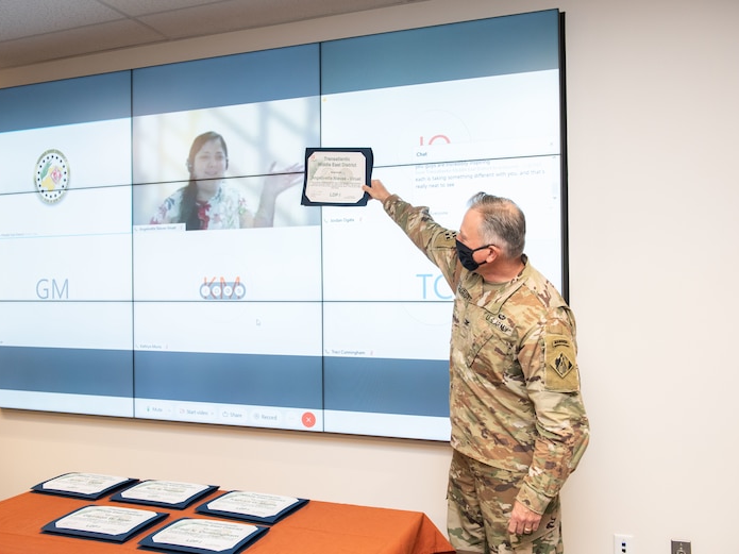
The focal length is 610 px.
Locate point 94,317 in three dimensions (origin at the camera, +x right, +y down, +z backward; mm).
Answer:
(-1505, 221, -3316)

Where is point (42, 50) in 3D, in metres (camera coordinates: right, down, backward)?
(-1.83, -1.27, -3.39)

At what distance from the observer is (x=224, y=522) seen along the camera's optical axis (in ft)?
5.71

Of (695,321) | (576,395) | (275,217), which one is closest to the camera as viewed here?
(576,395)

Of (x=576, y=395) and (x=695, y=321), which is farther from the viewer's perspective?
(x=695, y=321)

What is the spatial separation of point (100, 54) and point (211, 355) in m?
1.84

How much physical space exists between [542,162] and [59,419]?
2.96m

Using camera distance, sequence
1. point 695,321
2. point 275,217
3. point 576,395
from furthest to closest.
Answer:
point 275,217 > point 695,321 > point 576,395

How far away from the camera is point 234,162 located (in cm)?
306

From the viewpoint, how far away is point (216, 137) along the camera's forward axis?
10.2 ft

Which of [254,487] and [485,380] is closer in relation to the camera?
[485,380]

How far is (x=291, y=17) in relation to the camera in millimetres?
3007

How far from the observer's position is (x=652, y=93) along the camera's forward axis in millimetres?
2503

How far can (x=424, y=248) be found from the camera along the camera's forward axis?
92.4 inches

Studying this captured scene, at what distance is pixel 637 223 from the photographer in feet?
8.27

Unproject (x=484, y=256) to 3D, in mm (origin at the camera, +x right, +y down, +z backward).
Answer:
(370, -65, -1965)

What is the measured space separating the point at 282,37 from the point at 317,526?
2.35 metres

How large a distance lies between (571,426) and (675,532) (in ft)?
3.66

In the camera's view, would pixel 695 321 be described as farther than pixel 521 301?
Yes

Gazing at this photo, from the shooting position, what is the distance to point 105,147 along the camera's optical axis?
10.8 feet

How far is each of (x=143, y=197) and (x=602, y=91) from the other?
7.55 feet

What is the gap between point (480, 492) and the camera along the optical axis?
2030 millimetres

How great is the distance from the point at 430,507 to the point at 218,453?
1.13 meters
